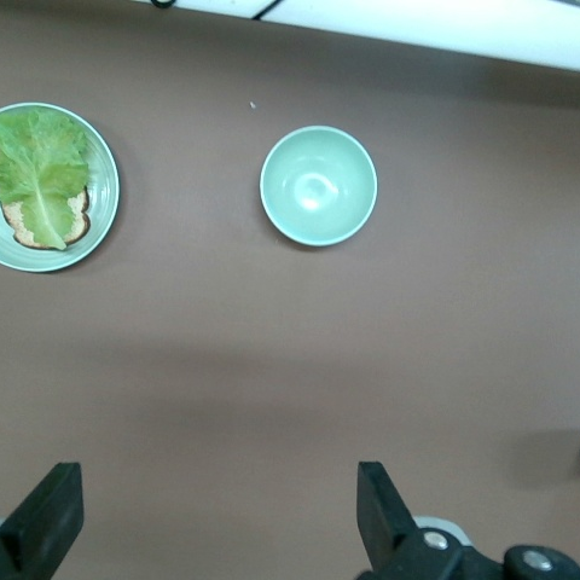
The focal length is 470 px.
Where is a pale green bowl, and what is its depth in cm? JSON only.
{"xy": [317, 180], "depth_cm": 57.2}
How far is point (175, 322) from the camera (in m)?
0.593
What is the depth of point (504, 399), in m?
0.611
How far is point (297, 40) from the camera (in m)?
0.575
